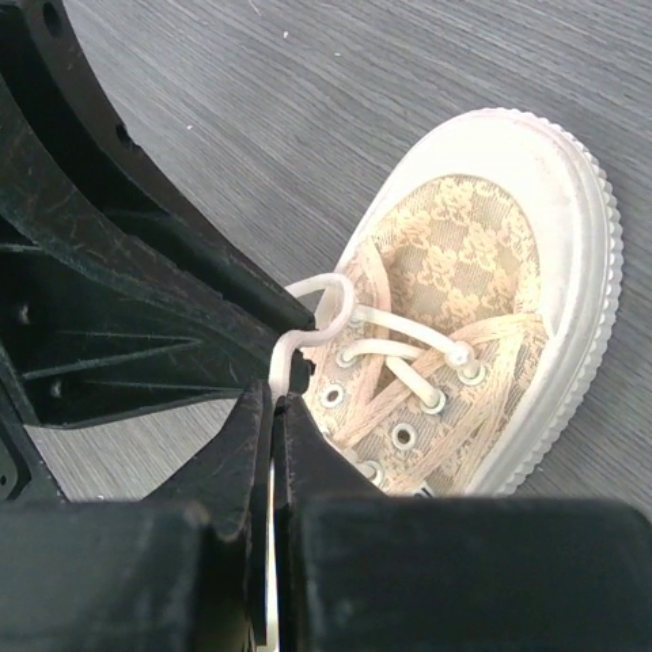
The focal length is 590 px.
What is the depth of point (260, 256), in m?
0.299
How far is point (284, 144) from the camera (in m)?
0.299
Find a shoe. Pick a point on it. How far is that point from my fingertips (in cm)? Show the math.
Where the fingertips would meet: pixel (274, 404), depth ≈ 14.9 cm
Shoe: pixel (478, 264), depth ≈ 19.8 cm
Ahead = object depth - fingertip depth = 19.8 - 14.9 = 4.9 cm
Right of the fingertips ≈ 6.8 cm
Down from the fingertips ≈ -4.1 cm
Straight-line distance = sqrt(ahead^2 + right^2 + down^2) = sqrt(4.9^2 + 6.8^2 + (-4.1)^2) = 9.3 cm
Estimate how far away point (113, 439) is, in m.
0.338
